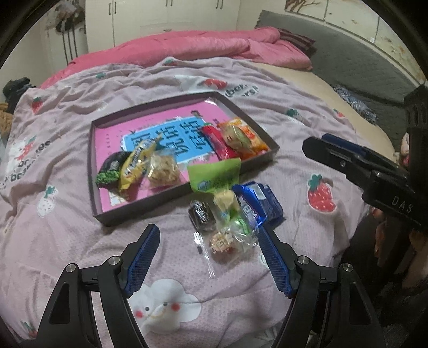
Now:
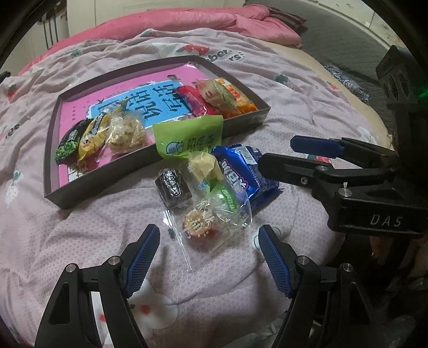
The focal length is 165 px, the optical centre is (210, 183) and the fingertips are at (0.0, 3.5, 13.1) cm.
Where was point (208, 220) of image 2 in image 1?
[229, 240]
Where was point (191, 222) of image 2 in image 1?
[216, 241]
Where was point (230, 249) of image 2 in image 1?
[243, 262]
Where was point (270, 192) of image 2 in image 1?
[275, 220]
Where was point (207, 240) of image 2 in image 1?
[227, 255]
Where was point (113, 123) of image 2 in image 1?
[152, 160]
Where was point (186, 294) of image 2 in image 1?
[209, 294]
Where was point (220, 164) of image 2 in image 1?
[238, 198]
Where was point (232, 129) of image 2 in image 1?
[247, 166]
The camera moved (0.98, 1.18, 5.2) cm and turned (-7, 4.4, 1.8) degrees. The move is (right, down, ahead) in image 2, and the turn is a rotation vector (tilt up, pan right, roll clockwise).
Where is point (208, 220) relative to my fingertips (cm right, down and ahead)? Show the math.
In image 1: (229, 240)
Lens distortion: small
Without the rotation = (229, 240) rotated by (7, -4.4, -1.8) degrees = (217, 218)
Shift in x = 217 − 208 = 9 px, too small to triangulate
Depth ≈ 12.1 cm
Right of the camera = (x − centre x) × depth / focal length = (208 − 210) × 12.1 / 165 = -0.1 cm
Down from the camera = (y − centre y) × depth / focal length = (220 − 183) × 12.1 / 165 = 2.7 cm
Offset = (right, down, depth) − fingertips = (-0.1, 2.7, 12.1) − (0.0, 3.5, 13.1) = (-0.1, -0.8, -1.0) cm
Between the fingers? yes
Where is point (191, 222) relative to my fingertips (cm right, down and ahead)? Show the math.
In image 1: (216, 241)
Lens distortion: small
Without the rotation = (216, 241) rotated by (7, -4.4, -1.8) degrees = (205, 219)
Shift in x = 205 − 191 = 14 px
Pixels from centre = 205 − 210 = -5 px
Depth = (focal length × move right − pixels from centre × move ahead) / shift = (165 × 0.98 − (-5) × 5.2) / 14 = (161.7 − (-26)) / 14 = 187.7 / 14 = 13.4 cm
Right of the camera = (x − centre x) × depth / focal length = (191 − 210) × 13.4 / 165 = -1.5 cm
Down from the camera = (y − centre y) × depth / focal length = (222 − 183) × 13.4 / 165 = 3.2 cm
Offset = (right, down, depth) − fingertips = (-1.5, 3.2, 13.4) − (0.0, 3.5, 13.1) = (-1.5, -0.3, 0.3) cm
Between the fingers? yes
